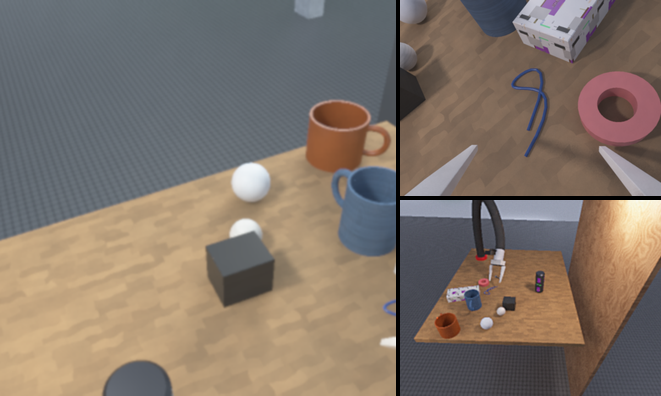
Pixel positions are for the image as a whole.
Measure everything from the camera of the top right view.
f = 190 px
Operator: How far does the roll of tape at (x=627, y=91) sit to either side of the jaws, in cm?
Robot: right: 7.9 centimetres
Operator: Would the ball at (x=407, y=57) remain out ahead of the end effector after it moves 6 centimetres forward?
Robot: yes
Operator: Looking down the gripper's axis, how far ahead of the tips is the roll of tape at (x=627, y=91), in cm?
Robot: 1.6 centimetres
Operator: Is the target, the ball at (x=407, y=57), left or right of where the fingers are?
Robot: left
